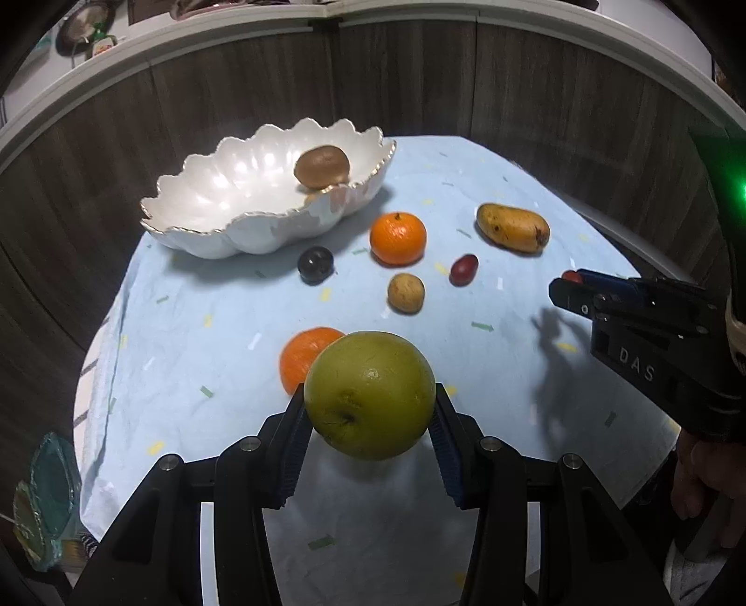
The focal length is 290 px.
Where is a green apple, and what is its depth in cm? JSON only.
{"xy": [369, 390], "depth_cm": 8.4}
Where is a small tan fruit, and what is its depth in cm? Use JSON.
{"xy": [322, 167], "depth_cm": 28.2}
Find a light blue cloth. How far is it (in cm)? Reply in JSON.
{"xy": [527, 375], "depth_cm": 16.2}
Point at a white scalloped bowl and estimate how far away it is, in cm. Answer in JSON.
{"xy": [239, 198], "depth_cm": 32.1}
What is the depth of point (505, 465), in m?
0.065
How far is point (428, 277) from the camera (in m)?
0.222
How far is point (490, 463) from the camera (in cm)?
6.8
